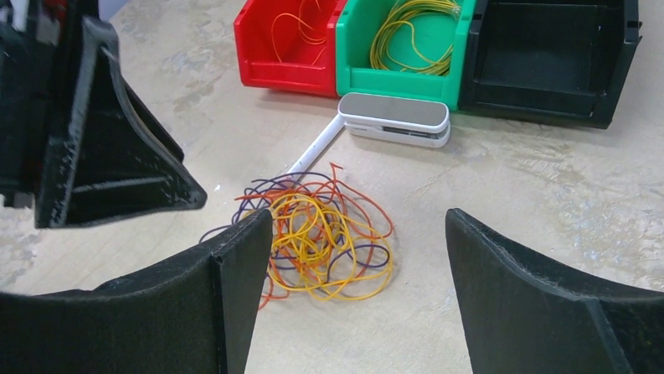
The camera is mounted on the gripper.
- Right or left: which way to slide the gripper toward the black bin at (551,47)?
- Right, I think.
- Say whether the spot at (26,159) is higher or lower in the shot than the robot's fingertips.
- In the shot, the spot at (26,159) appears higher than the robot's fingertips.
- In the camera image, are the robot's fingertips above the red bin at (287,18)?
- No.
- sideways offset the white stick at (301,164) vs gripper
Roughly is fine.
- 58 millimetres left, roughly.
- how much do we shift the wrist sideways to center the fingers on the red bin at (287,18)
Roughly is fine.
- 89 millimetres left, more or less.
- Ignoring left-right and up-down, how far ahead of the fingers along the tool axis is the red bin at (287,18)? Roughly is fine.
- Around 347 millimetres to go.
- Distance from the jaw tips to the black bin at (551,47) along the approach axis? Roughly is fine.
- 253 millimetres ahead.
